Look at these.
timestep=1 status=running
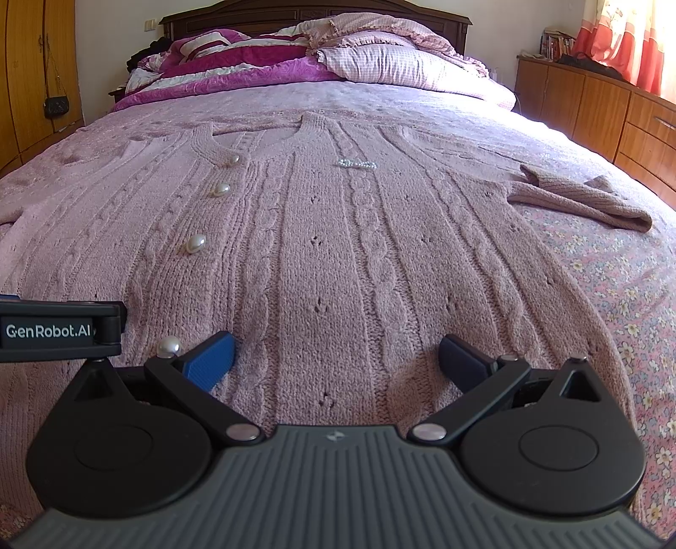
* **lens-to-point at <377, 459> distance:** 5cm.
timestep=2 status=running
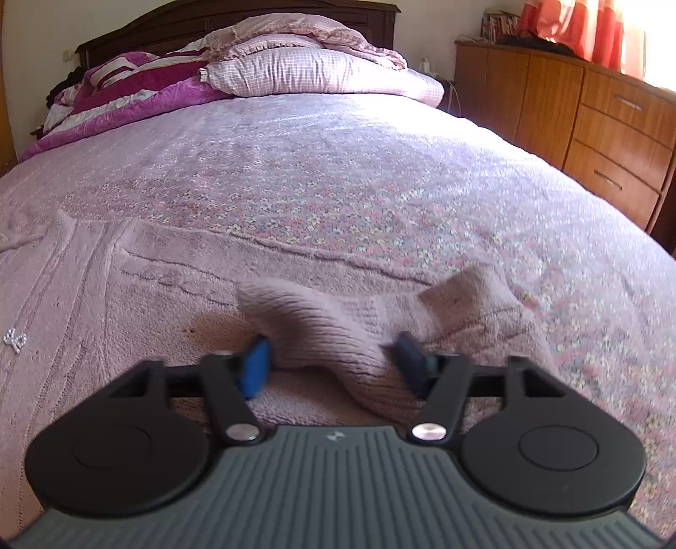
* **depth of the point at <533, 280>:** 22cm.
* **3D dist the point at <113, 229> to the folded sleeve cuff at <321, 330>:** 24cm.
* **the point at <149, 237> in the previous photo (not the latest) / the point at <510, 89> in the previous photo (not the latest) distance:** 266cm.
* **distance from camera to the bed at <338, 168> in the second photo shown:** 39cm.
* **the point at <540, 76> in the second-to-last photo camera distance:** 158cm.
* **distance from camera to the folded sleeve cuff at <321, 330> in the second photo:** 12cm.
